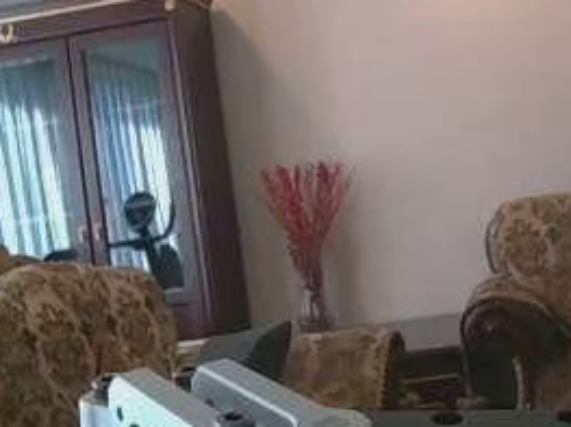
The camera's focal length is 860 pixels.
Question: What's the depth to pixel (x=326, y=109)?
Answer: 12.8 ft.

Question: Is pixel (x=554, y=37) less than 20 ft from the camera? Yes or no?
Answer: Yes.

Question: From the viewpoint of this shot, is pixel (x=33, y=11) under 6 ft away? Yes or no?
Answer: No.

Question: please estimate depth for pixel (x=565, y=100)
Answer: 11.8 ft.

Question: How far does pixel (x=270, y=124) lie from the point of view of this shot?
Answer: 13.0 ft.

